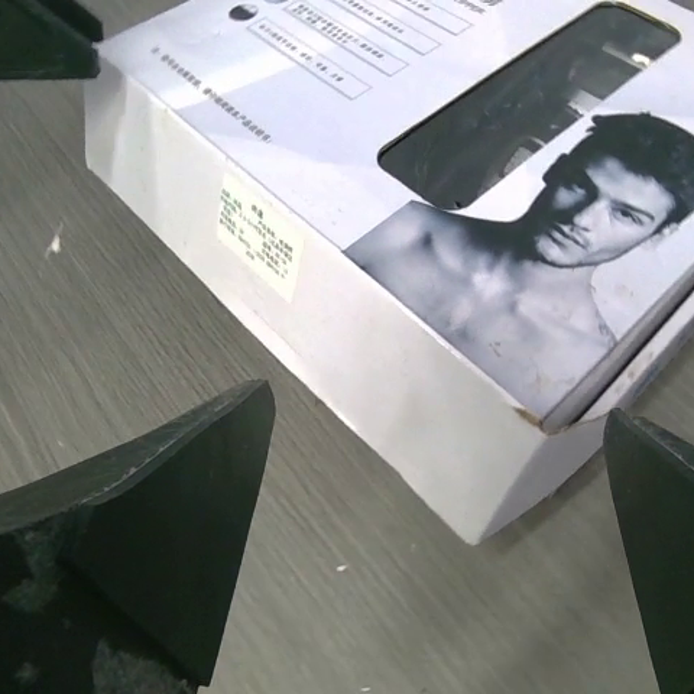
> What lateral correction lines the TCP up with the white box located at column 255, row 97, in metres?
0.074 to the left
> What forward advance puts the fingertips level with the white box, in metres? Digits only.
0.161
